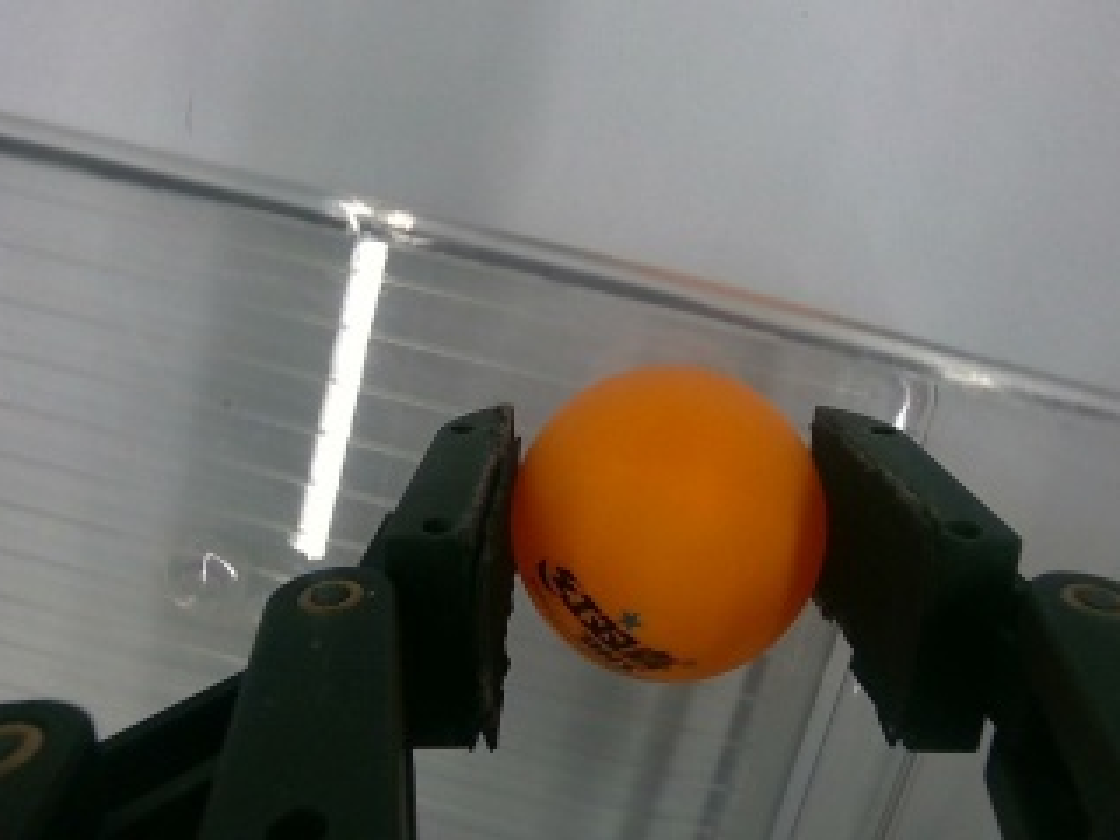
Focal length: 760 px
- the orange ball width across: 1.4 inches
